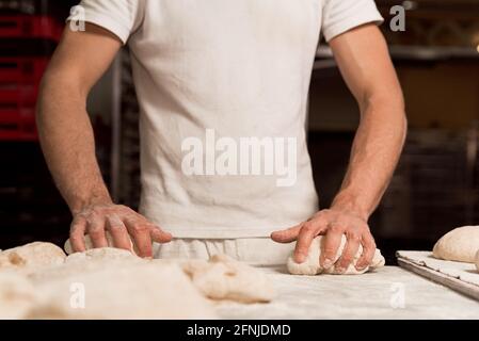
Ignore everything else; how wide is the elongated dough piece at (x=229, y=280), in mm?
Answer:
64 millimetres
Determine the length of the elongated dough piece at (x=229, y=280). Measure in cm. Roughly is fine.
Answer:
16 centimetres
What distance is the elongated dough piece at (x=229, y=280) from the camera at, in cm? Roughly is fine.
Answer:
174 centimetres
